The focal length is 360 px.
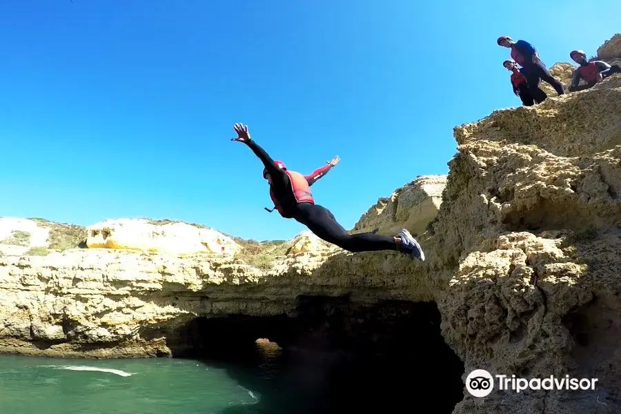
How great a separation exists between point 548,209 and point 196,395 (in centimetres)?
900

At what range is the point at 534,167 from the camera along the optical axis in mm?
4809

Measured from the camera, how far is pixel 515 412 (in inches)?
122

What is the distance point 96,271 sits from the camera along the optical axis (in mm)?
12539

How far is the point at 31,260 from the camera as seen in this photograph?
41.9ft

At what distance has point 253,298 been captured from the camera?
12.7m

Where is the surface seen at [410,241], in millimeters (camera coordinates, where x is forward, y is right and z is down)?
(4605, 1284, 446)

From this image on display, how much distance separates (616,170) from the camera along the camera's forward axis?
13.4 ft

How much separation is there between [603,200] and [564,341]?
5.78 feet

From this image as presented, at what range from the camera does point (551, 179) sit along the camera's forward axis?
14.8ft

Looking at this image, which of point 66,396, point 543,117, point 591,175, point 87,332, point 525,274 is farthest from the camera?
point 87,332

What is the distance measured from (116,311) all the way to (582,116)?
13.9 meters

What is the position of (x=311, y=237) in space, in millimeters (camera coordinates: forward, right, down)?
(15633, 45, 1333)

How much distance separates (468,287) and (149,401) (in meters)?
8.29

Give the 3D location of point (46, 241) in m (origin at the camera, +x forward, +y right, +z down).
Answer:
(19.56, -14.34, 1.86)

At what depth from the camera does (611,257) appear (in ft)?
10.9

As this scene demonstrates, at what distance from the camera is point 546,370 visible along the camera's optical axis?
3.17m

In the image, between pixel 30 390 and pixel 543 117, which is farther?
pixel 30 390

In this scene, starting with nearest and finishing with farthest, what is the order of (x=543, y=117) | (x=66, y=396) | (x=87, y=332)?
(x=543, y=117)
(x=66, y=396)
(x=87, y=332)

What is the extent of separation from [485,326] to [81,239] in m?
19.2

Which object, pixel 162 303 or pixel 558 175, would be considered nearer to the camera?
pixel 558 175

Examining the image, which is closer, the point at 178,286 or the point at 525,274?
the point at 525,274

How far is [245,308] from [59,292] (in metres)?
6.43
